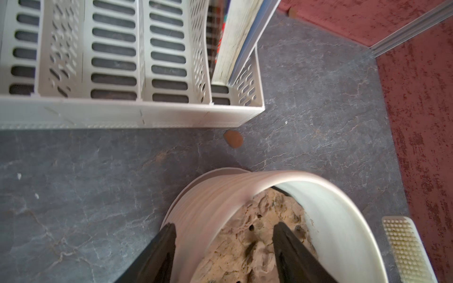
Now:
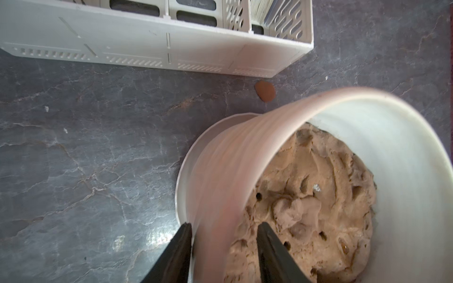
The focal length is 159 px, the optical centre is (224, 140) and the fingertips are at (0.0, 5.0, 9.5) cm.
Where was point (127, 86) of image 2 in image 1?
[103, 146]
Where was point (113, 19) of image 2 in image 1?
[92, 105]
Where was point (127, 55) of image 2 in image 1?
[104, 122]
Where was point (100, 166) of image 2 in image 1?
[71, 228]
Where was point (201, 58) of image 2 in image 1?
[173, 120]
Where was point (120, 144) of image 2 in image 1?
[94, 203]
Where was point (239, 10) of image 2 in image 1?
[202, 84]
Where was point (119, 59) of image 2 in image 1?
[97, 125]
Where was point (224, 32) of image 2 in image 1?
[188, 106]
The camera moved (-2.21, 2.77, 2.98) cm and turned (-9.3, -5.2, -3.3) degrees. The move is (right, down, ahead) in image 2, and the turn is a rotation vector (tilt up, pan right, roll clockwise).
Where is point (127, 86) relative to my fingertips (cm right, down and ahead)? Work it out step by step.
Same point in image 1: (103, 146)
Lens distortion: small, but non-square pixels can throw off triangulation
Depth by eye ≈ 20.5 cm
Right of the camera ≈ -12.6 cm
Down from the camera ≈ -6.6 cm
From the fingertips = (right, down, depth) - fingertips = (-12.6, -6.6, 20.5) - (0.0, 5.0, 9.5) = (-12.6, -11.6, 11.0) cm
Between the fingers? no
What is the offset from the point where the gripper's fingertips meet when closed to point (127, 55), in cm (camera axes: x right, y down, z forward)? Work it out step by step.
Same point in image 1: (104, 122)
Lens distortion: small, but non-square pixels can throw off triangulation
Depth by eye ≈ 18.2 cm
Right of the camera ≈ -11.2 cm
Down from the camera ≈ -9.1 cm
From the fingertips = (right, down, depth) - fingertips = (-11.2, -9.1, 18.2) - (0.0, 5.0, 9.5) = (-11.2, -14.1, 8.7) cm
Between the fingers? no
